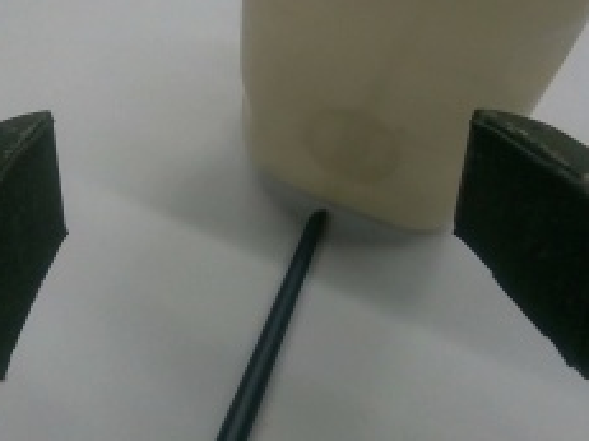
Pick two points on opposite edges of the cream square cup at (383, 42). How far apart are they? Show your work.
Actual size ≈ 7.8 cm
Edges: (243, 42), (572, 42)
Size in pixels = 572 - 243 = 329 px
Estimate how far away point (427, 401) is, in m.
0.153
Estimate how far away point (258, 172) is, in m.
0.202
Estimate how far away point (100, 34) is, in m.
0.251
